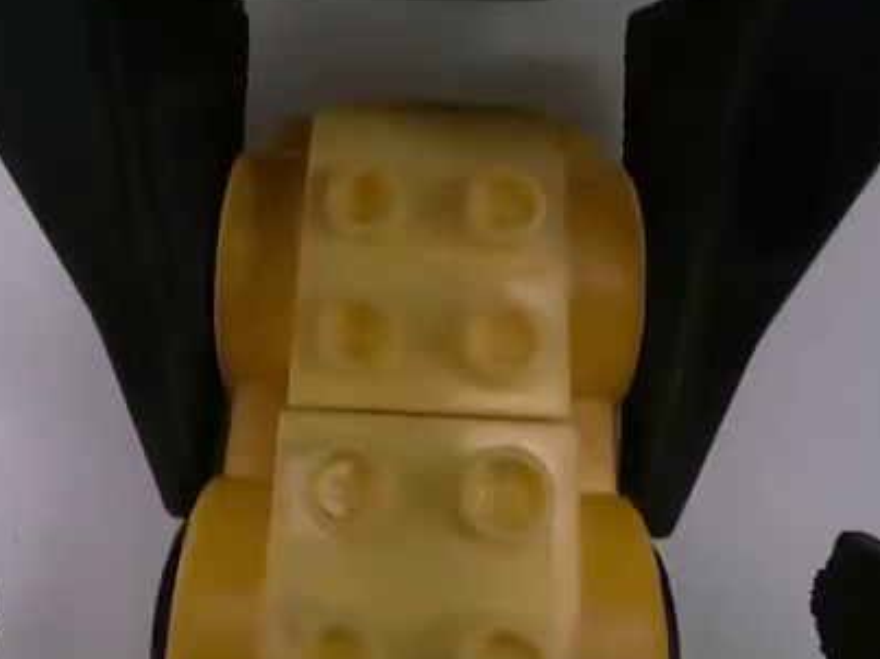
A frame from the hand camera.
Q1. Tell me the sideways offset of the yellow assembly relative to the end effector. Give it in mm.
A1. right: 2

